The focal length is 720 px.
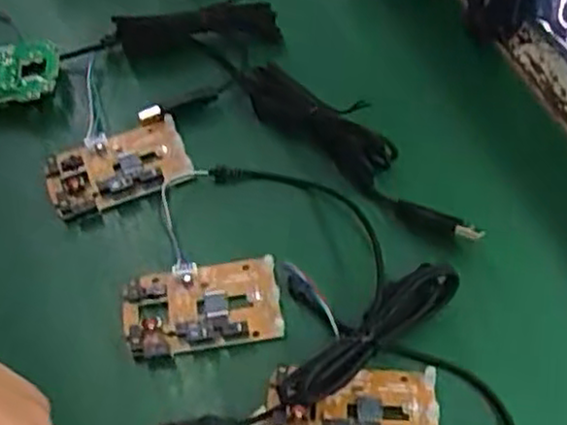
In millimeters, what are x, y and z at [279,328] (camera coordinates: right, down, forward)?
(-2, 58, 362)

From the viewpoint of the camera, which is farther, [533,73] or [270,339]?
[533,73]

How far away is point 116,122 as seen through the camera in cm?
45.6

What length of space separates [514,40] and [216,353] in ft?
0.904

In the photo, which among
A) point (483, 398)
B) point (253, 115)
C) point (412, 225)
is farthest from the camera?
point (253, 115)

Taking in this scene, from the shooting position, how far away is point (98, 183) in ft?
1.341

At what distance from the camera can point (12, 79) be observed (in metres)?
0.435

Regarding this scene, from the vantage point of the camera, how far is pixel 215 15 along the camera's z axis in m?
0.464

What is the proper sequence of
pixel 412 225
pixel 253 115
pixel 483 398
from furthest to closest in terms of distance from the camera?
pixel 253 115
pixel 412 225
pixel 483 398

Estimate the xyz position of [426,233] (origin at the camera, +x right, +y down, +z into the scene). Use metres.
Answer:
(0.077, 0.011, 0.389)

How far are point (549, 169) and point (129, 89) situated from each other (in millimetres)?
282

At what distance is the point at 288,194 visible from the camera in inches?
16.13

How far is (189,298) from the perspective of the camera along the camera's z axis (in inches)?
14.73

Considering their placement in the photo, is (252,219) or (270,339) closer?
(270,339)

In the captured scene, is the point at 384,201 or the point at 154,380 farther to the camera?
the point at 384,201

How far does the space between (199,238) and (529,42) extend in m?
0.244

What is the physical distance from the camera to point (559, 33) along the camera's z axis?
456 millimetres

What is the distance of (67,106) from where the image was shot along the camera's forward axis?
450 millimetres

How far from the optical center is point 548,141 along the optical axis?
1.566ft

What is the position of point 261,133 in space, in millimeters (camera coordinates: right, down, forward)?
(-13, -48, 440)

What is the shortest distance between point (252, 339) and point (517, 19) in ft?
0.876

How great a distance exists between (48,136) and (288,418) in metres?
0.238

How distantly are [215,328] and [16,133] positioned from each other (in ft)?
0.640
